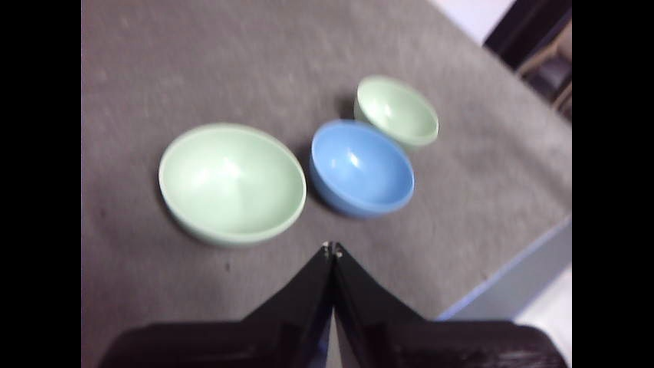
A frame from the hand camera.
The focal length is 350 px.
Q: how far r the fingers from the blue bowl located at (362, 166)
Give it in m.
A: 0.350
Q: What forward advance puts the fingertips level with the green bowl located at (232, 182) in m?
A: 0.247
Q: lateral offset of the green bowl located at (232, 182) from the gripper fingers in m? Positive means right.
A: -0.110
